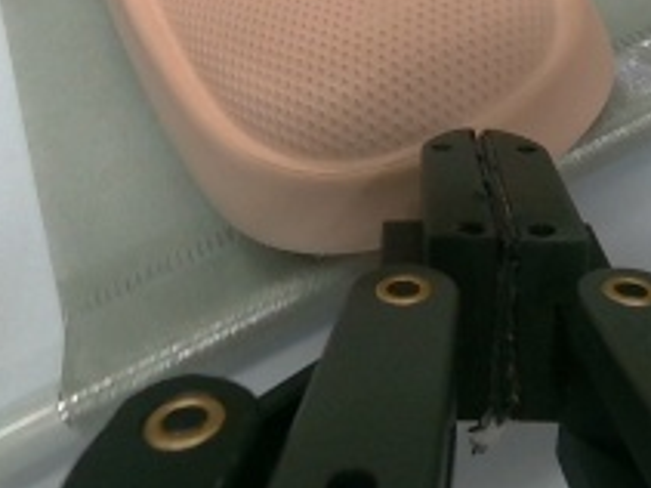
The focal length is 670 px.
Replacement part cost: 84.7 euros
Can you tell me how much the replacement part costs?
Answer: The replacement part costs 84.7 euros.
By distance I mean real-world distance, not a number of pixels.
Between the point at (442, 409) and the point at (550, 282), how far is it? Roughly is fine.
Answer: About 3 centimeters.
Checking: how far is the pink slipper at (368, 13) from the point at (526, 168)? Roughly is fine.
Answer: About 5 centimeters.
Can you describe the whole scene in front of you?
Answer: A pinkish object with a rounded end and a raised rim, which looks like a slipper, lies on a translucent plastic sheet or bag. The plastic rests on a pale surface. My black gripper, with brass-coloured rings at its joints, reaches in from the bottom right with its jaws together.
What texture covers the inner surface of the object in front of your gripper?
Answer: Small, closely spaced dots
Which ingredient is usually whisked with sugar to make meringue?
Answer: Egg whites
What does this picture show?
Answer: It shows a black robot gripper next to a pinkish, slipper-like object lying on translucent plastic.
